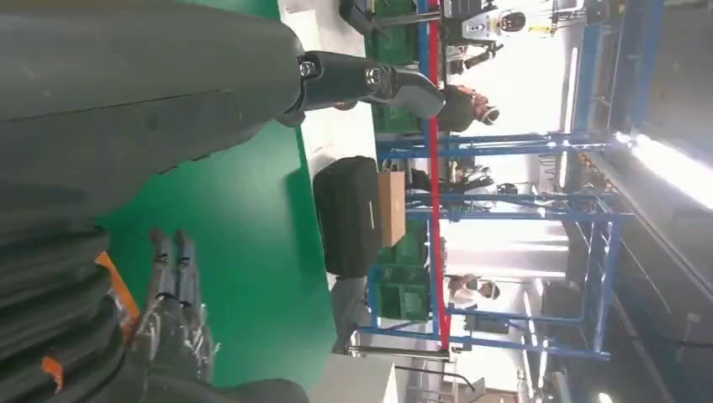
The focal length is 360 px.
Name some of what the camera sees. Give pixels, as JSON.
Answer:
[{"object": "brown box", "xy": [392, 208]}, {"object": "black case", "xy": [347, 214]}]

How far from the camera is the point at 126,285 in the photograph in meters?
0.356

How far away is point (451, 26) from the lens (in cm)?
369.2
